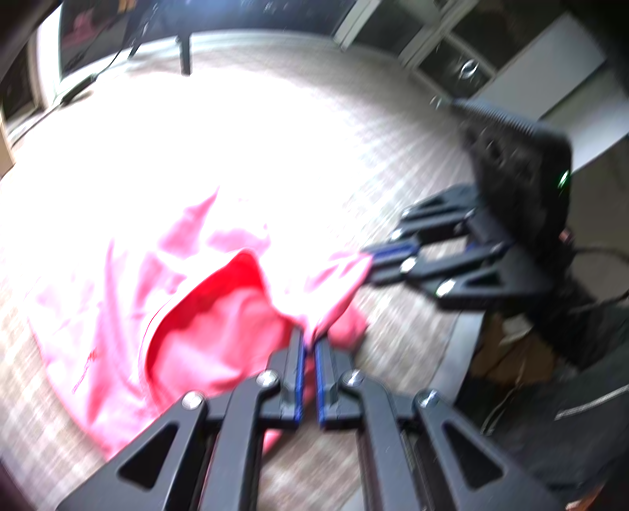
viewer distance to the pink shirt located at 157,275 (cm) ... 12.5
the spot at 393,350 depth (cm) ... 24.4
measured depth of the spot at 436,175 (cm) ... 44.5
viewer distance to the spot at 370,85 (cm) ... 51.4
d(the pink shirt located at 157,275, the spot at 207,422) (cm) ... 10.4
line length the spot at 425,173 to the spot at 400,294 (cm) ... 28.8
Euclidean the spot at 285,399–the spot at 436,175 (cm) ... 52.1
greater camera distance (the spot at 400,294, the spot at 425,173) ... spot at 425,173
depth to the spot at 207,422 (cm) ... 5.3
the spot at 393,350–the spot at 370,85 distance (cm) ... 64.1
